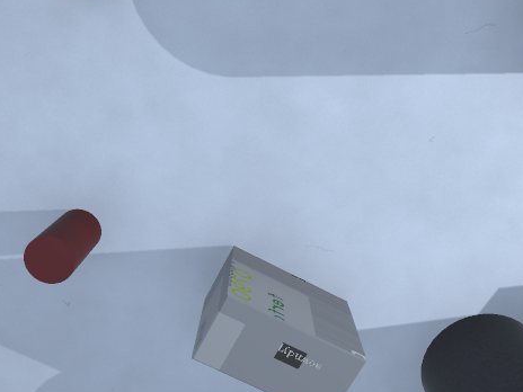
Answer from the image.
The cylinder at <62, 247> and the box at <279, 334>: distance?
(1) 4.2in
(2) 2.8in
(1)

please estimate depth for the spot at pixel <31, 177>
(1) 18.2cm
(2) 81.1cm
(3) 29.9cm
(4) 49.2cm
(3)

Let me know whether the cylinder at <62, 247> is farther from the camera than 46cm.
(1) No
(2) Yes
(1)

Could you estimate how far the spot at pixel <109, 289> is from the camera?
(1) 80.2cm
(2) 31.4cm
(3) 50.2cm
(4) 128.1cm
(2)

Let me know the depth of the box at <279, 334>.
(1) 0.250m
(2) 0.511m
(1)

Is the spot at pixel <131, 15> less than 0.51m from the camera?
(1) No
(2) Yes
(2)

